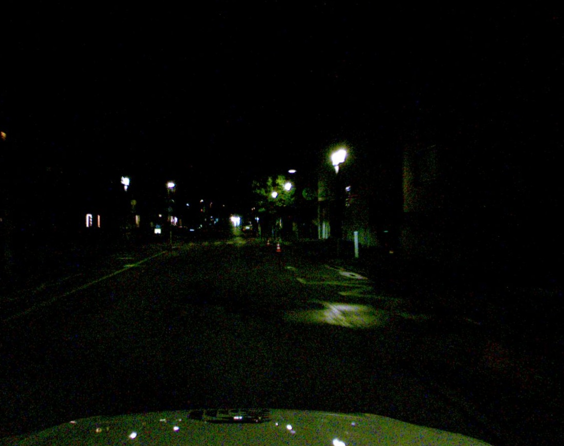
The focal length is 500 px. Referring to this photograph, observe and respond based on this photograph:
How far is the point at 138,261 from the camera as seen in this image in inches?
808

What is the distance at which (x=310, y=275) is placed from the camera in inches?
577

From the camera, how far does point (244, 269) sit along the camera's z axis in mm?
16770

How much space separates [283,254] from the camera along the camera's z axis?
23.5 m

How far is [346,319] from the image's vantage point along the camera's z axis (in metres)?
8.03

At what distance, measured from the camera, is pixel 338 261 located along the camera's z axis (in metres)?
19.5

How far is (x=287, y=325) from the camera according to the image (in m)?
7.51

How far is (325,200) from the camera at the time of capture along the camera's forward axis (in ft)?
121
